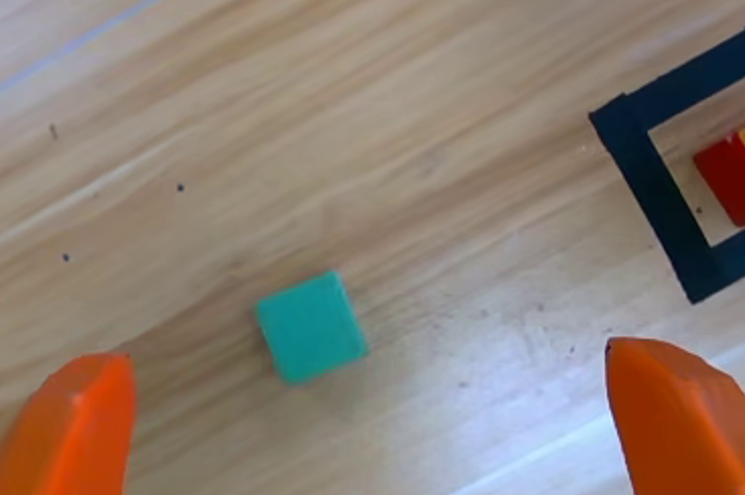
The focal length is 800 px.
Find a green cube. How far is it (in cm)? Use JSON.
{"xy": [309, 329], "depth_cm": 34.8}
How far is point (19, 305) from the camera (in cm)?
40.1
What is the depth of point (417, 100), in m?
0.386
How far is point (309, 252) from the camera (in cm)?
39.0
